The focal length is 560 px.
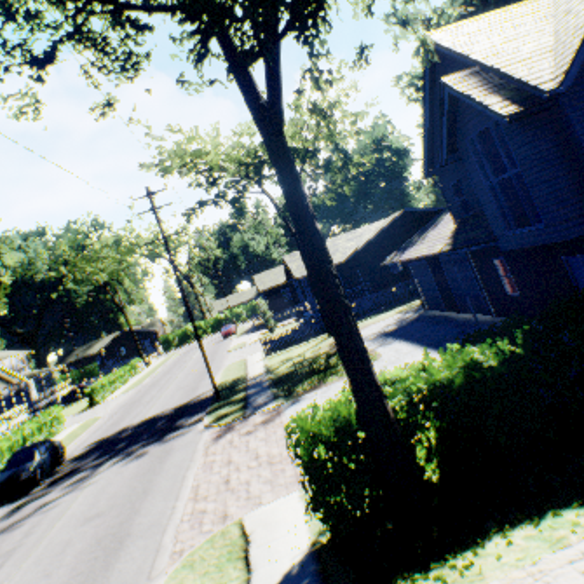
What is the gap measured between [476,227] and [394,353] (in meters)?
6.99

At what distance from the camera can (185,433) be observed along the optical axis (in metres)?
25.9

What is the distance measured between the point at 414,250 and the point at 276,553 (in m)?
21.2

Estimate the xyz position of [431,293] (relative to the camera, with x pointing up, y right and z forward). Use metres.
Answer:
(0.15, 8.00, 32.23)

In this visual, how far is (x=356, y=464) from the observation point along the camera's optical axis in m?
10.6

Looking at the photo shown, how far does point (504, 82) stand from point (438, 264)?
555 inches

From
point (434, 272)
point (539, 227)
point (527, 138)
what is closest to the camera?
point (527, 138)

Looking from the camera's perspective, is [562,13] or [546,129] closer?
[546,129]

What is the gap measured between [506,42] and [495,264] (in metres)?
8.92

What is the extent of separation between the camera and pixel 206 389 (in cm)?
3702

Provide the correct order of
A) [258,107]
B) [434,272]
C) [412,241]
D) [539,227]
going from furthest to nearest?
[412,241] → [434,272] → [539,227] → [258,107]

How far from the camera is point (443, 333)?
25436 millimetres

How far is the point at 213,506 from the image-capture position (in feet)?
50.0

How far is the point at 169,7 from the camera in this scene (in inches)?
467

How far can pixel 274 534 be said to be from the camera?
1209cm

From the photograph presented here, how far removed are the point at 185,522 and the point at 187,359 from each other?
5333 cm

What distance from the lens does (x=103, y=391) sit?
57.0m

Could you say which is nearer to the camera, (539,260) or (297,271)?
(539,260)

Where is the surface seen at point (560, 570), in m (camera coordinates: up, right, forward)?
(-3.47, 3.47, 7.89)

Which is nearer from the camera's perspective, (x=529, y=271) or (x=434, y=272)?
(x=529, y=271)

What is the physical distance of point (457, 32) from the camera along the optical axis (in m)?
18.9

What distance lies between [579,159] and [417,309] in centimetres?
2166

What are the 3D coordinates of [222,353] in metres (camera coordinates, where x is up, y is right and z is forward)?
(-5.64, -7.01, 58.94)
